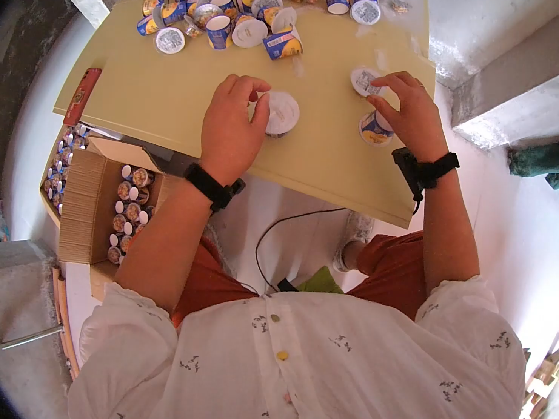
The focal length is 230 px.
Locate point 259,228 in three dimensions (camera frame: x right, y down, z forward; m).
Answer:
(-0.070, 0.068, 0.811)

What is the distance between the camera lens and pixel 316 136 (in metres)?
0.389

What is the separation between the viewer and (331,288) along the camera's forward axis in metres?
0.511

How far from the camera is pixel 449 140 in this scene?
2.839 ft

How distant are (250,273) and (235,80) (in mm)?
664

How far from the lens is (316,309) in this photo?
263 mm

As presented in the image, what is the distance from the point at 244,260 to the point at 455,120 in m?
1.136

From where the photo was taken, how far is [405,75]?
261 mm

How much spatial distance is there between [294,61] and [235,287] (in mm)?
452

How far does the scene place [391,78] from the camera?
0.903 feet

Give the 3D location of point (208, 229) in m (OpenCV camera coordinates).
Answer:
(-0.254, 0.072, 0.796)

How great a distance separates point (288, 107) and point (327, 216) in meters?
0.546

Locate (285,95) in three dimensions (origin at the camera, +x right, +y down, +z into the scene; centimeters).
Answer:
(0.6, -17.5, 32.7)

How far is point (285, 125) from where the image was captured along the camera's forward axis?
0.333 m

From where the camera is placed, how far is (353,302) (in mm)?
276

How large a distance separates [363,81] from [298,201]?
1.666 ft

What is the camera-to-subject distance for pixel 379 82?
0.290m
